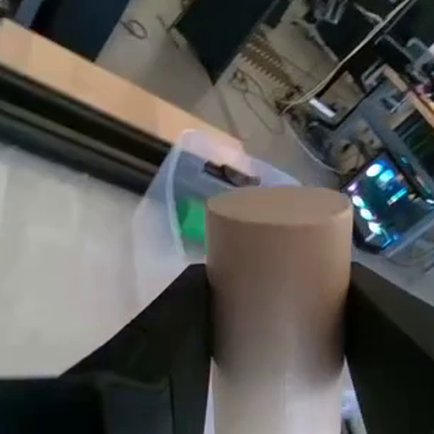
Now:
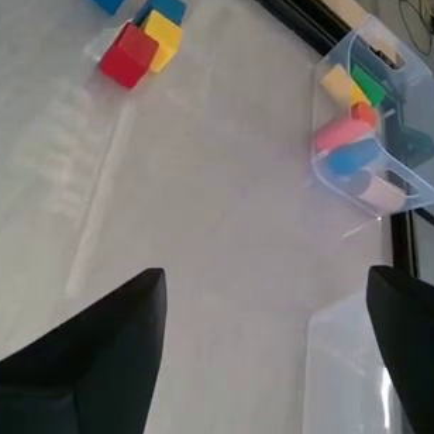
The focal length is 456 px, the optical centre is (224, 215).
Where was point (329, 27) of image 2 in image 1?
[144, 153]
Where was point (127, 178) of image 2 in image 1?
out of view
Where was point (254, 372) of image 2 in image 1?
out of view
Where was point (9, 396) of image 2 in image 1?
on the gripper
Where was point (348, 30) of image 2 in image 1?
[174, 149]
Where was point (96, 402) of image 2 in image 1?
on the gripper
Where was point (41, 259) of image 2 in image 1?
out of view
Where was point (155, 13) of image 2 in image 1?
out of view
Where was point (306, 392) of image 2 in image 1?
out of view
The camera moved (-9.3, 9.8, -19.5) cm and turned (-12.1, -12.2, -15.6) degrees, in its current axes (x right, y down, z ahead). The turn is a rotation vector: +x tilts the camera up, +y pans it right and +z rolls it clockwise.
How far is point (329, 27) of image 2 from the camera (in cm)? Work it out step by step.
Match in image 1: (144, 153)
Lens distortion: small
Without the rotation = (144, 153) rotated by (12.1, 12.2, 15.6) degrees = (273, 45)
Disparity in x = 273 − 329 = -56 px
Pixels from centre = 273 − 224 = 49 px
Depth = (focal length × move right − pixels from centre × move ahead) ÷ disparity = (456 × (-9.3) − 49 × (-19.5)) ÷ (-56) = (-4240.8 − (-955.5)) ÷ (-56) = -3285.3 ÷ (-56) = 58.7 cm
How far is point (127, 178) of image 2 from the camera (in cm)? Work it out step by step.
Match in image 1: out of view, so can't triangulate
Depth by eye ≈ 33.1 cm
